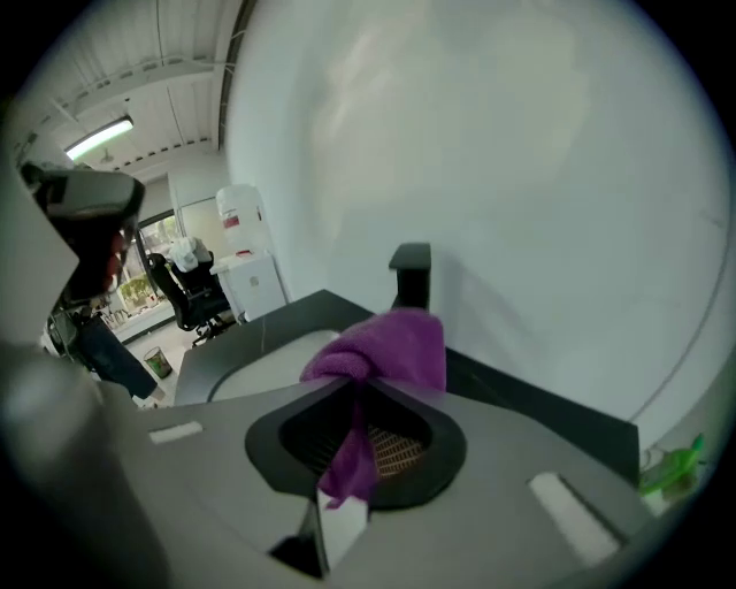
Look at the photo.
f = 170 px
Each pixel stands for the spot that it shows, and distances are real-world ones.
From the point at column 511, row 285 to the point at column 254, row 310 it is 52 in.
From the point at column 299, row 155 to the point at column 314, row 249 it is 12 in.
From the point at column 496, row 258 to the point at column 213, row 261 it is 99 in.
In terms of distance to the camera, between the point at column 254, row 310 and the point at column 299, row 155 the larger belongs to the point at column 254, row 310.
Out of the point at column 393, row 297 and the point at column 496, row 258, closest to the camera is the point at column 496, row 258.
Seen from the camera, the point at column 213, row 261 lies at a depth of 65 in.
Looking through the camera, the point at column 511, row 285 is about 7 in away.
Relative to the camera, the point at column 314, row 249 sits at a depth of 22 in.
